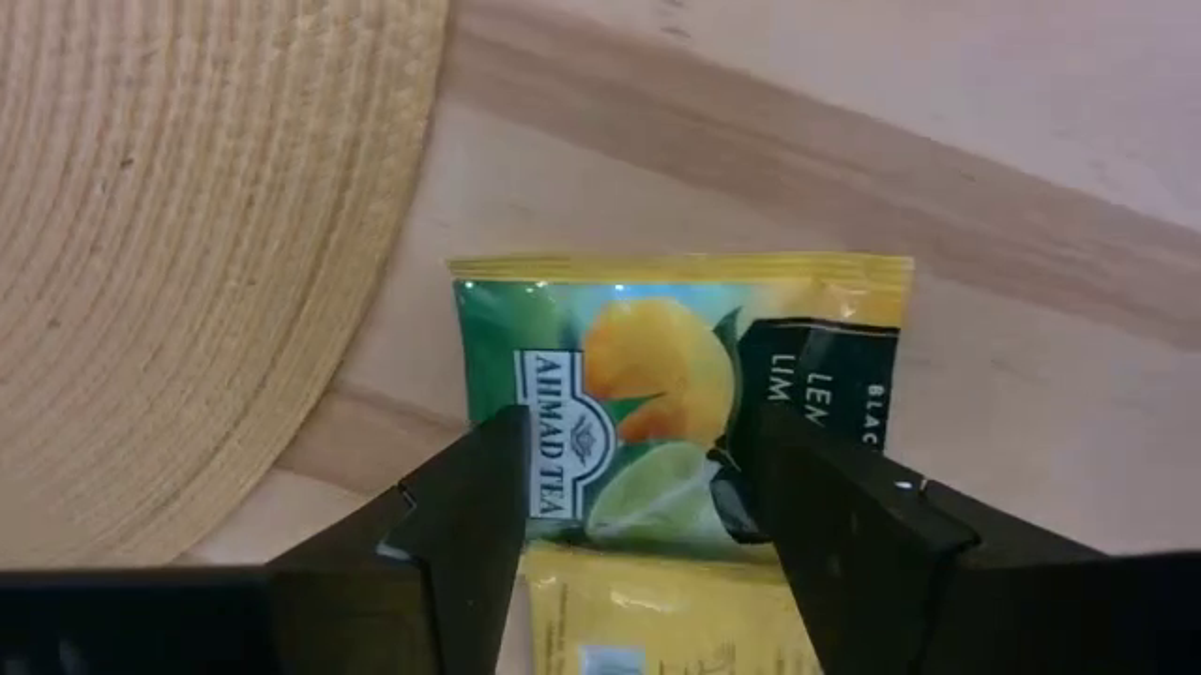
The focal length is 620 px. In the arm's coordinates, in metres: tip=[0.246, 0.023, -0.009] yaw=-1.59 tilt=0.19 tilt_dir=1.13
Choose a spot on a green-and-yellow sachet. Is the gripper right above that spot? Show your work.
Green-and-yellow sachet: pixel (674, 405)
Going straight down, the gripper lands at: (658, 432)
Offset right in the image ≈ 0.002 m
Offset up in the image ≈ 0.006 m
Image right, in the arm's axes = (cos(yaw), sin(yaw)) = (cos(-1.59), sin(-1.59)) = (-0.019, -1.000)
Image up, in the arm's axes = (-sin(yaw), cos(yaw)) = (1.000, -0.019)
Move = offset right × image right + offset up × image up = 0.002 × (-0.019, -1.000) + 0.006 × (1.000, -0.019) = (0.006, -0.002) m
New position = tip + move = (0.246, 0.023) + (0.006, -0.002) = (0.252, 0.021) m
Length of the move = √(0.006² + (-0.002)²) = 0.006 m
Lined up (within 0.02 m)? 0.006 < 0.02, so yes
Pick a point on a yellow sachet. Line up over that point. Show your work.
Yellow sachet: pixel (638, 629)
Going straight down, the gripper lands at: (658, 432)
Offset right in the image ≈ -0.003 m
Offset up in the image ≈ -0.045 m
Image right, in the arm's axes = (cos(yaw), sin(yaw)) = (cos(-1.59), sin(-1.59)) = (-0.019, -1.000)
Image up, in the arm's axes = (-sin(yaw), cos(yaw)) = (1.000, -0.019)
Move = offset right × image right + offset up × image up = -0.003 × (-0.019, -1.000) + (-0.045) × (1.000, -0.019) = (-0.045, 0.004) m
New position = tip + move = (0.246, 0.023) + (-0.045, 0.004) = (0.201, 0.027) m
Length of the move = √((-0.045)² + 0.004²) = 0.045 m
Lined up already (within 0.02 m)? 0.045 ≥ 0.02, so no
